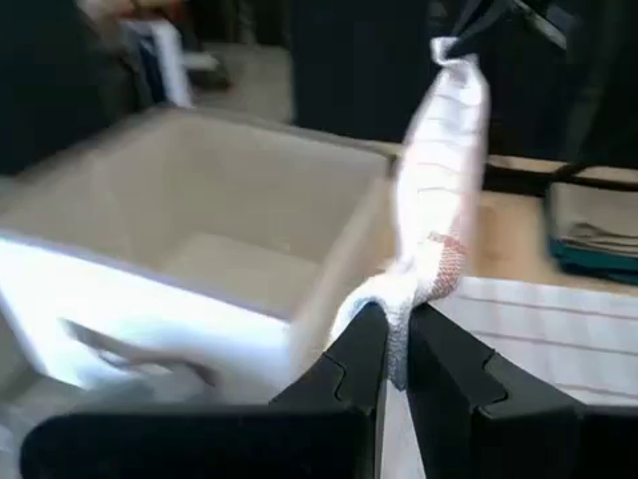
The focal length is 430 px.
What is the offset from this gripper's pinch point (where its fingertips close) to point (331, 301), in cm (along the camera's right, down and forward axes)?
(-0.8, 3.6, 28.4)

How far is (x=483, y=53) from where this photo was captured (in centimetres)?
44.1

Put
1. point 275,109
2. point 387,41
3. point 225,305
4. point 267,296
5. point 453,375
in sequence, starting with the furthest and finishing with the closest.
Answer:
point 275,109 > point 387,41 > point 267,296 > point 225,305 > point 453,375

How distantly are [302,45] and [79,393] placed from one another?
1.321 m

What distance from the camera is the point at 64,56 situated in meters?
1.861

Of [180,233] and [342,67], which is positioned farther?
[342,67]

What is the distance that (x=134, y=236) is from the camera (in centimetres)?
56.9

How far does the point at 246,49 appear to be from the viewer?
3.803 meters

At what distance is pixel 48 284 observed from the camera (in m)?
0.385

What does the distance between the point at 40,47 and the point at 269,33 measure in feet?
6.630

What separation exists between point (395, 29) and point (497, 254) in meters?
0.994

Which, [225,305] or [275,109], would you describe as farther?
[275,109]

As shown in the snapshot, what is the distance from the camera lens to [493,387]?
6.0cm

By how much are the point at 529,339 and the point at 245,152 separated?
1.439 ft

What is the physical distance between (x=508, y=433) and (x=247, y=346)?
0.311 meters

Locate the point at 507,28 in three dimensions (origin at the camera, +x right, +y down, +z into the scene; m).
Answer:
(0.190, -0.213, 0.420)

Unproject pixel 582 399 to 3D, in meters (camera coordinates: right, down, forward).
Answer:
(0.293, 0.178, 0.448)

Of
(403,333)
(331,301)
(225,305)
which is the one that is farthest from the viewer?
(331,301)

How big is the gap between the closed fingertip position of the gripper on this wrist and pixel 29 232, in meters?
0.423

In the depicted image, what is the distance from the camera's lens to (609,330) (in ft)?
1.750

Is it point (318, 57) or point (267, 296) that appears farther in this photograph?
point (318, 57)

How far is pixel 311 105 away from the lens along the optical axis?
159.6cm

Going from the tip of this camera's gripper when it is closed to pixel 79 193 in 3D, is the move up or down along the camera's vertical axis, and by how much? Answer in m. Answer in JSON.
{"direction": "up", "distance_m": 0.068}

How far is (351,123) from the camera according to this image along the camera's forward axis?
157.7 centimetres

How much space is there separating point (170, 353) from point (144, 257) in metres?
0.238

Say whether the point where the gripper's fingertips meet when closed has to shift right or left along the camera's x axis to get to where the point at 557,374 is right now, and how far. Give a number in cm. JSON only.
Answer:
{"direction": "right", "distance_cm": 26.3}

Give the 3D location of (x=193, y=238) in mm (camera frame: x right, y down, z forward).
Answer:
(-187, -1, 668)
